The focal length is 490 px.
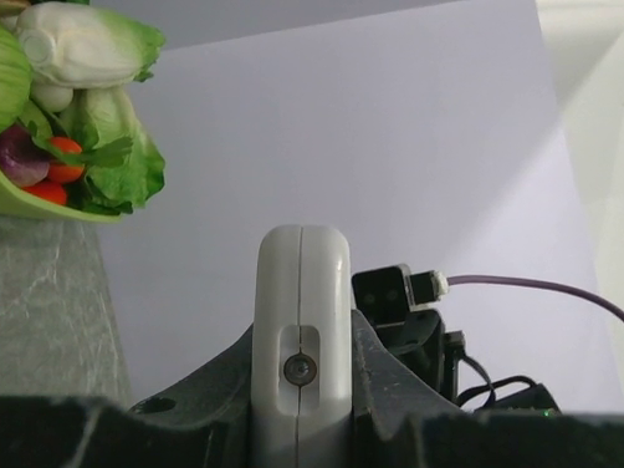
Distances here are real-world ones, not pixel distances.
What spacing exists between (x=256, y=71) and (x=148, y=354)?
0.52m

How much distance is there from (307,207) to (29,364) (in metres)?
0.49

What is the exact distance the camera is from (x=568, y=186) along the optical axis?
91.3 cm

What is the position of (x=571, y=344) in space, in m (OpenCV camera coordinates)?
(0.490, 0.207, 0.881)

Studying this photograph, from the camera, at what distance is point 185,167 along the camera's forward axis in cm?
85.3

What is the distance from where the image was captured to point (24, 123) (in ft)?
1.62

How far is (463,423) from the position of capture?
3.3 centimetres

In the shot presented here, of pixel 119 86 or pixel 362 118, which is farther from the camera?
pixel 362 118

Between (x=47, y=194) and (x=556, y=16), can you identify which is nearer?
(x=47, y=194)

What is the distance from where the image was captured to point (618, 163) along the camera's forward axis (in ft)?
3.26

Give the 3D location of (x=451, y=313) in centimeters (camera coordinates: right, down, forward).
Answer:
(25.4, 14.3, 86.5)

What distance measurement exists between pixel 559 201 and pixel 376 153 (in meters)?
0.37

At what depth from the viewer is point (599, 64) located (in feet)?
3.33

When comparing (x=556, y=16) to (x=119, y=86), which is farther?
(x=556, y=16)

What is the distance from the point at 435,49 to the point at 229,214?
1.634 ft

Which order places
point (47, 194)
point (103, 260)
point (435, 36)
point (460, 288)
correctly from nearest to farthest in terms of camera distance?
point (47, 194), point (103, 260), point (460, 288), point (435, 36)

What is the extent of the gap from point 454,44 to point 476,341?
562 millimetres

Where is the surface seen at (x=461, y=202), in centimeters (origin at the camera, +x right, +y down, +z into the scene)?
(27.6, -5.8, 88.8)

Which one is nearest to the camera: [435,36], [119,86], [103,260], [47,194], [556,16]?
[47,194]

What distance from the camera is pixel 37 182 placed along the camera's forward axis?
520 mm

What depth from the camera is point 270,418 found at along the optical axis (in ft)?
0.25

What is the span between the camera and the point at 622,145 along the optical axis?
99.9cm

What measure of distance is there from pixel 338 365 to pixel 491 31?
101.4cm
